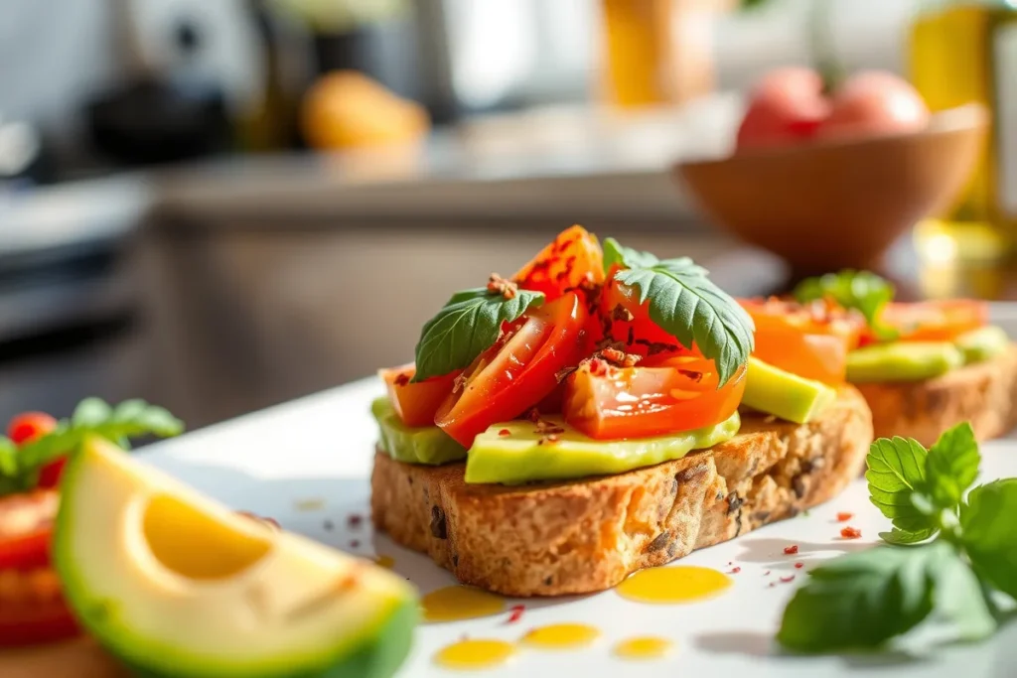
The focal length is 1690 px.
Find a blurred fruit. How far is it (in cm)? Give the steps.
Position in the image: (358, 114)
Edges: (303, 107), (429, 122)
Apparent size = √((429 - 303)² + (122 - 107)²) = 127 px
True size ≈ 8.2 cm
Depth = focal length × true size / apparent size = 1690 × 8.2 / 127 = 109.1 cm
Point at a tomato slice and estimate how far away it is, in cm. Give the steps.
Position in the image: (650, 398)
Edges: (564, 405), (744, 390)
Apparent size = √((744 - 564)² + (405 - 390)²) = 181 px
True size ≈ 3.6 cm
Depth = focal length × true size / apparent size = 1690 × 3.6 / 181 = 33.6 cm
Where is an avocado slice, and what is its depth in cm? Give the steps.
Position in the image: (576, 452)
Edges: (466, 462), (732, 437)
Apparent size = √((732 - 466)² + (462 - 437)²) = 267 px
True size ≈ 5.2 cm
Depth = focal length × true size / apparent size = 1690 × 5.2 / 267 = 32.9 cm
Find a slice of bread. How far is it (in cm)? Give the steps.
Position in the image: (620, 504)
Edges: (395, 541), (863, 464)
Apparent size = √((863 - 395)² + (541 - 464)²) = 474 px
True size ≈ 9.7 cm
Depth = focal length × true size / apparent size = 1690 × 9.7 / 474 = 34.6 cm
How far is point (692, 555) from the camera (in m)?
0.348
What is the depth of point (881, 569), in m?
0.287
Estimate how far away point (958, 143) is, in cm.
50.4
